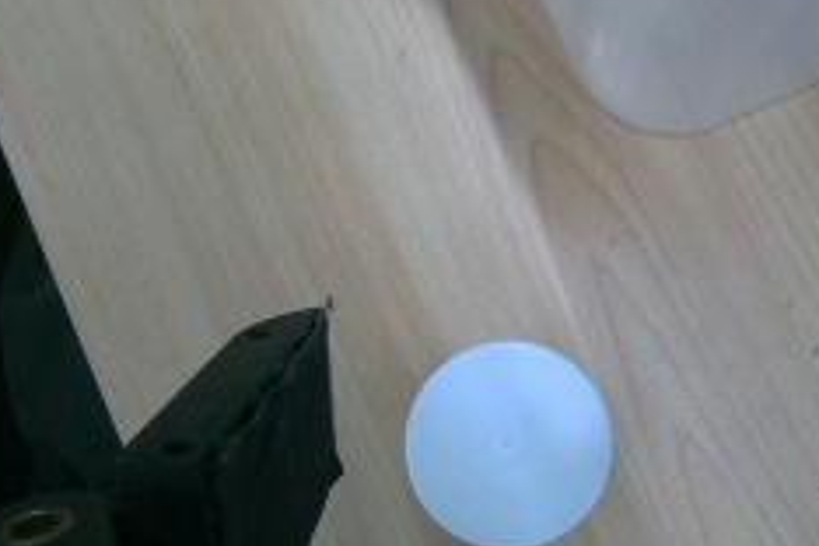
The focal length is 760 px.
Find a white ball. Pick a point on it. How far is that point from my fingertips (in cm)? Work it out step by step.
Where the fingertips would meet: at (580, 351), depth ≈ 11.2 cm
White ball: at (509, 418), depth ≈ 14.8 cm
Ahead = object depth - fingertip depth = 14.8 - 11.2 = 3.6 cm
Right of the fingertips ≈ -1.1 cm
Down from the fingertips ≈ 1.5 cm
Straight-line distance = √(ahead² + right² + down²) = √(3.6² + (-1.1)² + 1.5²) = 4.1 cm
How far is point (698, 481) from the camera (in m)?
0.198
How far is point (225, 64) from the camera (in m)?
0.210
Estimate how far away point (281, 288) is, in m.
0.203
